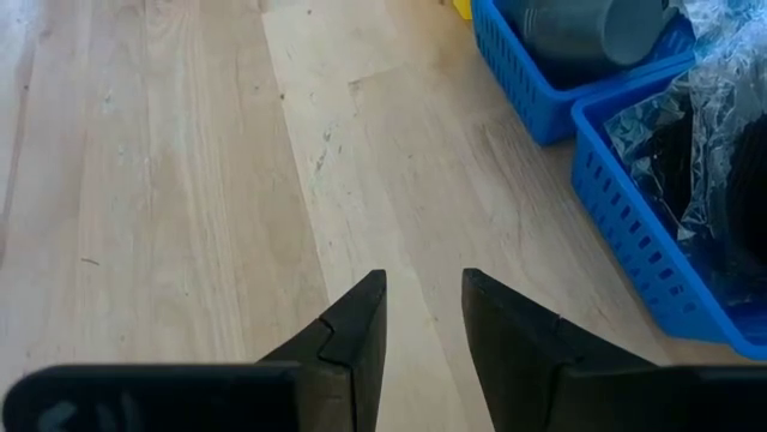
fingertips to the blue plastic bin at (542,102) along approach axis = 94 mm
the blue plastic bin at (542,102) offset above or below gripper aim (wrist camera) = up 43 mm
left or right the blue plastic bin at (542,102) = right
